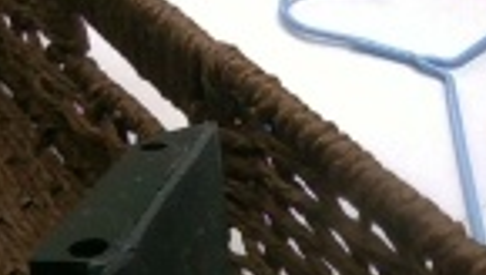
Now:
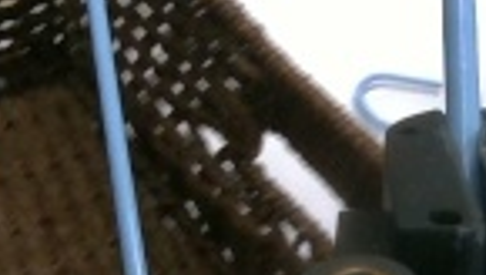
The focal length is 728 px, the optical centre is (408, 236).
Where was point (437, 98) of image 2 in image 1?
[375, 0]
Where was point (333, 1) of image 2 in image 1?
out of view
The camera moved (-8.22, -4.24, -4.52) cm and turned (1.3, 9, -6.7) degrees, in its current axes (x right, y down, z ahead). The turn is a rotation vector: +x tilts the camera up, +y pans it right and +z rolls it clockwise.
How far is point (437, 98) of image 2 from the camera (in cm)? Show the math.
Match in image 1: (375, 0)
Lens distortion: small
Corrected for the turn = (375, 0) rotated by (-1.3, -9, 6.7) degrees = (287, 5)
Parallax in x = 287 - 437 = -150 px
Pixels from centre = 287 - 408 = -121 px
Depth = (focal length · move right - pixels from centre · move ahead) / parallax = (728 · (-8.22) - (-121) · (-4.52)) / (-150) = (-5984.16 - 546.92) / (-150) = -6531.08 / (-150) = 43.5 cm
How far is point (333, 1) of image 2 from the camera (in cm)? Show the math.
Match in image 1: out of view, so can't triangulate
Depth ≈ 47.0 cm
